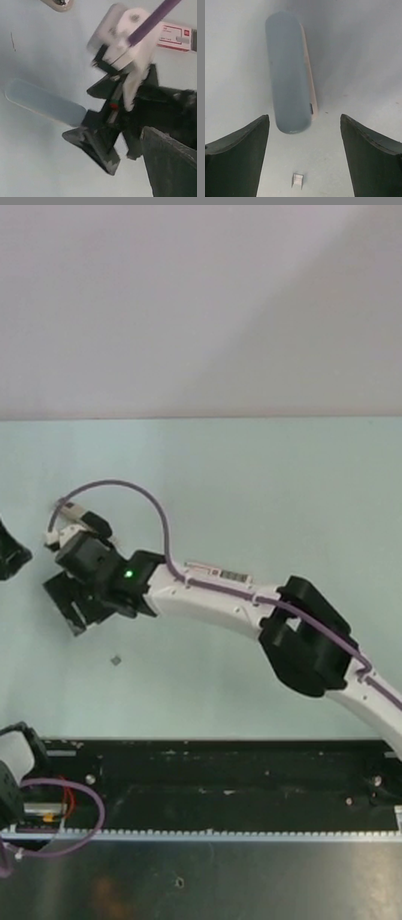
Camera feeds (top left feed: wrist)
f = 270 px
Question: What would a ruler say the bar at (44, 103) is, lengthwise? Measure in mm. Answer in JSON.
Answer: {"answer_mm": 102}

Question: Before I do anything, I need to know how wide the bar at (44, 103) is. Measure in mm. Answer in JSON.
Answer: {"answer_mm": 28}

